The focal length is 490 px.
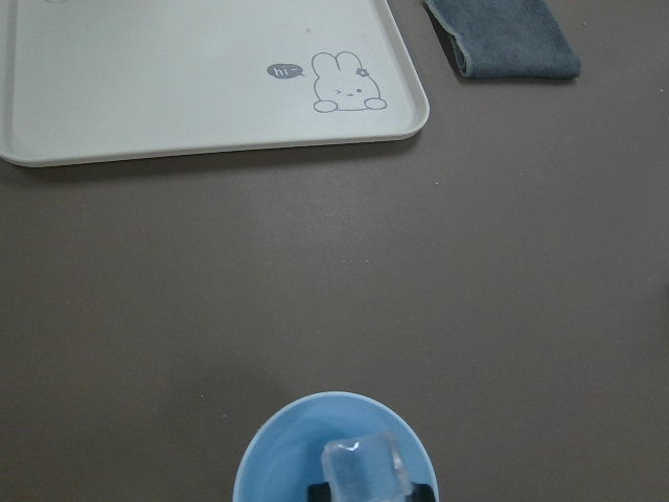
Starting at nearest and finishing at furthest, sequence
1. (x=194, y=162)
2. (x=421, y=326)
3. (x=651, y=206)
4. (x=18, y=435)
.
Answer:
(x=18, y=435), (x=421, y=326), (x=194, y=162), (x=651, y=206)

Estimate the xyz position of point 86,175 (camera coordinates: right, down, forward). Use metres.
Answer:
(-0.157, -0.050, 0.307)

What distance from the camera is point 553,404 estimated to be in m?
0.301

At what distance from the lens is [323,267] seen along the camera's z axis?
311mm

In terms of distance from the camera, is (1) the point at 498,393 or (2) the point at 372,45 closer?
(1) the point at 498,393

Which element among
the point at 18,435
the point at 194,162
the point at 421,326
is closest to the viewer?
the point at 18,435

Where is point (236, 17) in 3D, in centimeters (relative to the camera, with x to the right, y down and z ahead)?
(-8.0, -19.3, 39.6)

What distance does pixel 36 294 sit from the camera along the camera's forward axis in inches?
10.57

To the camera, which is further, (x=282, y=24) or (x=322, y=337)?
(x=282, y=24)

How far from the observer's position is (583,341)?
32.5 centimetres

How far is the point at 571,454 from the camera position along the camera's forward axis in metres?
0.288

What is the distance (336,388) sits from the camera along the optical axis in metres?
0.278

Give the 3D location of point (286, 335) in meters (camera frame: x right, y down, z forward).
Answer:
(-0.028, 0.048, 0.287)

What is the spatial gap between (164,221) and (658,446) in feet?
1.111

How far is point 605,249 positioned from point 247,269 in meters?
0.266

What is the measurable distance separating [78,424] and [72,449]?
1.2cm

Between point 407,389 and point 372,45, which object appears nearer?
point 407,389

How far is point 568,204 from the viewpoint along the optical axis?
0.378 meters

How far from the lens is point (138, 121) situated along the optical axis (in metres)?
0.331

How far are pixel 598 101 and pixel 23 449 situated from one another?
0.500 meters

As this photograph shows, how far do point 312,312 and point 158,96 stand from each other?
0.190 meters

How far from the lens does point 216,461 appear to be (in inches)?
9.81

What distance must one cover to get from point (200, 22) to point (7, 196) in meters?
0.198
